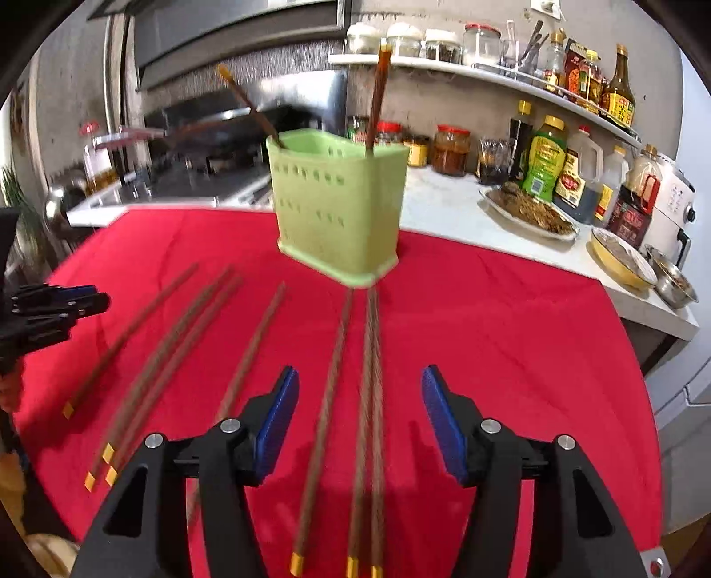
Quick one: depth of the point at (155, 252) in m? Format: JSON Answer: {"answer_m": 0.327}
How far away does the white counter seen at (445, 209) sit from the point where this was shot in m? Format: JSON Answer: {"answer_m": 0.452}
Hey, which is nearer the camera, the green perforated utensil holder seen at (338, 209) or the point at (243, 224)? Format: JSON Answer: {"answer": "green perforated utensil holder seen at (338, 209)"}
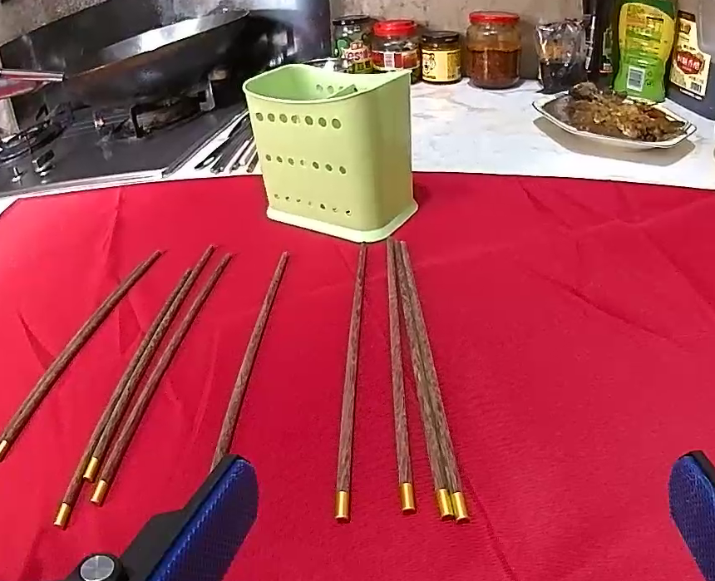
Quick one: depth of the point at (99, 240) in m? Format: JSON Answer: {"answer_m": 0.527}
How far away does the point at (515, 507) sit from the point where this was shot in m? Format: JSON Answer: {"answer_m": 0.236}
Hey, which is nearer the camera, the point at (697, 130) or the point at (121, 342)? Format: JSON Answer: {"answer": "point at (121, 342)"}
